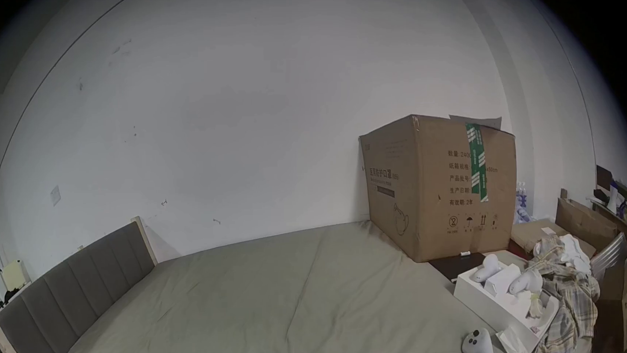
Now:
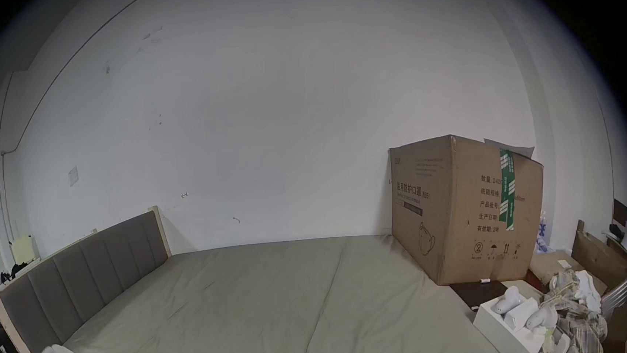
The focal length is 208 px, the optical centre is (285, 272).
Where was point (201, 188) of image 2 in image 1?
[180, 195]
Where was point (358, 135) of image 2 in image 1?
[326, 126]
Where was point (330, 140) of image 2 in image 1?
[299, 134]
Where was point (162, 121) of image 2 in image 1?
[136, 133]
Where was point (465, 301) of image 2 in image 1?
[444, 274]
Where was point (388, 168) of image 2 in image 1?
[360, 155]
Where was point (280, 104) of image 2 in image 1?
[248, 105]
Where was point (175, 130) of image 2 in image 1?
[149, 140]
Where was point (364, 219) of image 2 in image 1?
[341, 208]
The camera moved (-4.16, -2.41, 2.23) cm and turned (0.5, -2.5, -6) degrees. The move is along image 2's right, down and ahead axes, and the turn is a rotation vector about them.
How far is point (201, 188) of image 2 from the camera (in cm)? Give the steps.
Match in image 1: (180, 195)
Lens distortion: too large to triangulate
Depth by eye ≈ 117.0 cm
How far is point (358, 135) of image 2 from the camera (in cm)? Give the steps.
Match in image 1: (326, 126)
Lens distortion: too large to triangulate
Depth by eye ≈ 91.9 cm
